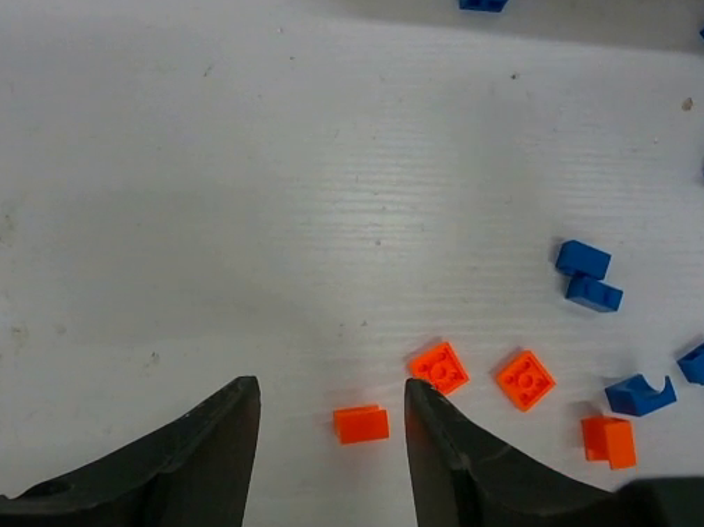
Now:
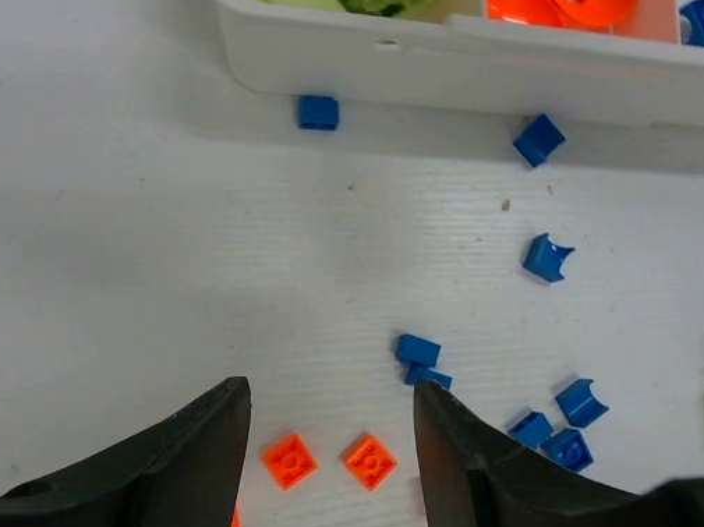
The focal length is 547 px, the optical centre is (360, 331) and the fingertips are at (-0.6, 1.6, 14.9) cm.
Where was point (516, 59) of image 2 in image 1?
out of view
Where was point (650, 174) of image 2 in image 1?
out of view
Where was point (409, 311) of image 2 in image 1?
[572, 218]
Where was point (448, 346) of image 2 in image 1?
[615, 259]
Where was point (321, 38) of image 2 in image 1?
out of view
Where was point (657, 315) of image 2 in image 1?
out of view
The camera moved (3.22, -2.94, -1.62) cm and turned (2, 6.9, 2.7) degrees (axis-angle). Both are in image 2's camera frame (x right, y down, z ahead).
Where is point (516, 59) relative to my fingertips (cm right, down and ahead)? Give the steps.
Same point in image 1: out of view, so can't triangulate
Estimated depth ≈ 19.1 cm
Right of the camera = (x - centre x) · depth / focal length = (516 - 360) · 19.1 / 547 = 5.4 cm
Down from the camera = (y - centre y) · depth / focal length = (59 - 331) · 19.1 / 547 = -9.5 cm
From the fingertips = (right, down, depth) - fingertips = (5.4, -9.5, 19.1) - (-0.6, 1.6, 14.9) = (6.0, -11.1, 4.2) cm
Between the fingers? no
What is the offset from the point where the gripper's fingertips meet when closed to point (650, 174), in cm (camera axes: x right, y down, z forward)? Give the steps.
Same point in image 1: out of view, so can't triangulate
Estimated depth ≈ 26.2 cm
Right of the camera ≈ 14.1 cm
Down from the camera ≈ -7.6 cm
From the fingertips = (right, down, depth) - fingertips = (14.1, -7.6, 26.2) - (-0.6, 1.6, 14.9) = (14.7, -9.2, 11.3) cm
Between the fingers? no
